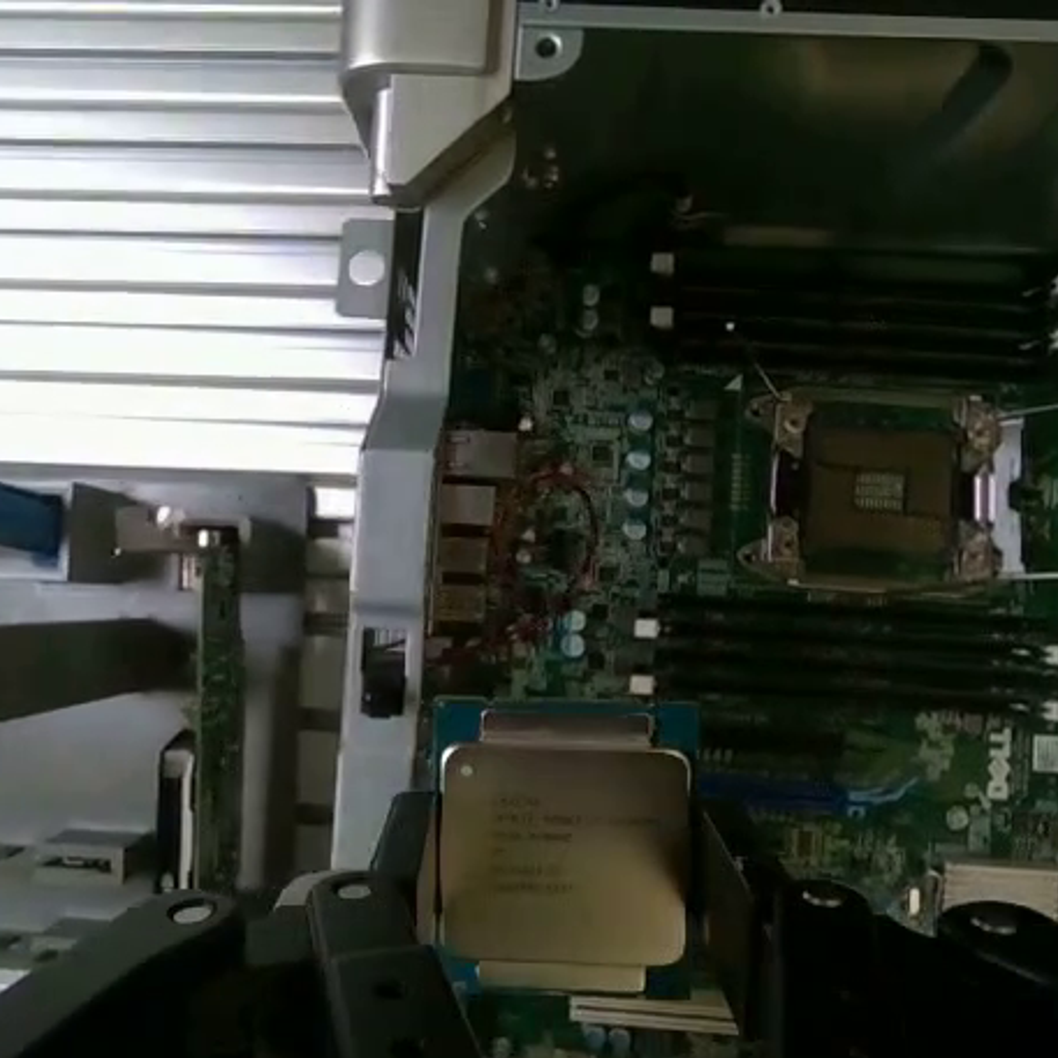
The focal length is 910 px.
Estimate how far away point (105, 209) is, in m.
0.38
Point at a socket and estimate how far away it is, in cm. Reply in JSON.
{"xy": [876, 485], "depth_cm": 34.5}
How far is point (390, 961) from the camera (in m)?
0.09
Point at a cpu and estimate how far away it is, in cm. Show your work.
Pixel: (554, 862)
Endpoints: (558, 986), (564, 702)
Size in pixels = √((564 − 558)² + (986 − 702)²) = 284 px
Physical size ≈ 4.3 cm
Distance = focal length × physical size ÷ size in pixels = 910 × 4.3 ÷ 284 = 13.8 cm
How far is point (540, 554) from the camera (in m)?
0.35
